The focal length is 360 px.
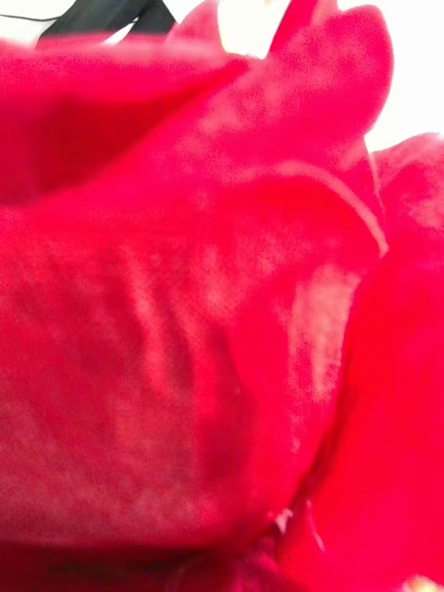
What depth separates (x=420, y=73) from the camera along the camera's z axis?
157.0cm

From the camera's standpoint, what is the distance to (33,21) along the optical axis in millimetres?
1584
